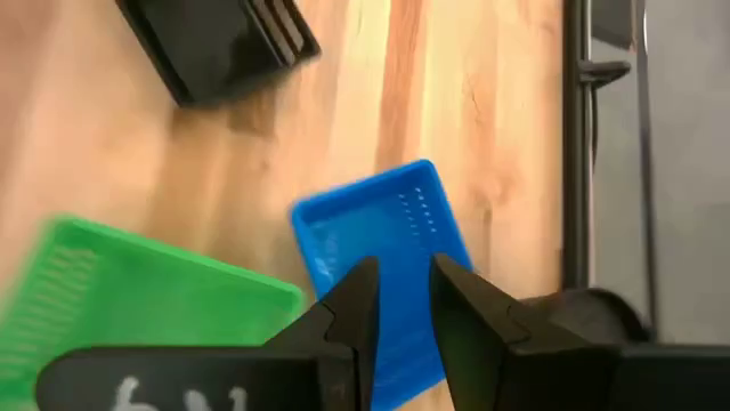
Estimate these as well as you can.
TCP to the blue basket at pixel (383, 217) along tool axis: 21 centimeters
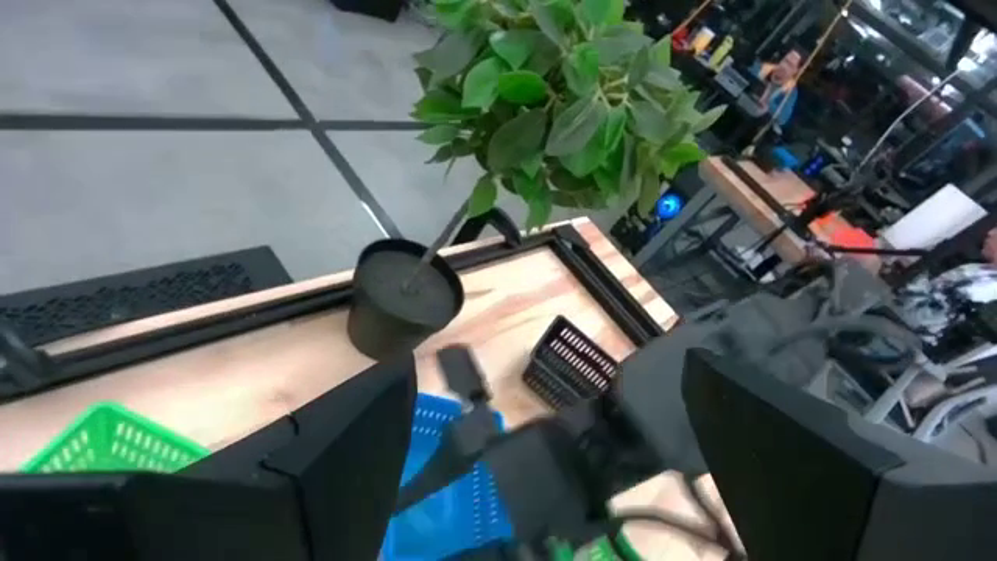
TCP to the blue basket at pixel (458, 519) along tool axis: 28 centimeters
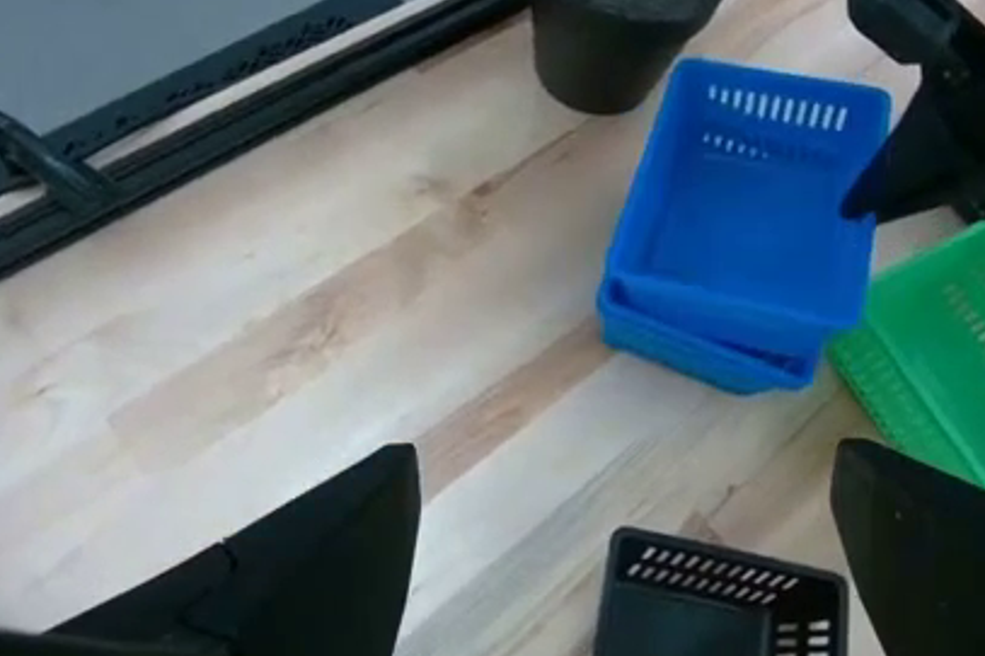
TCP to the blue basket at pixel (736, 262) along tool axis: 36 centimeters
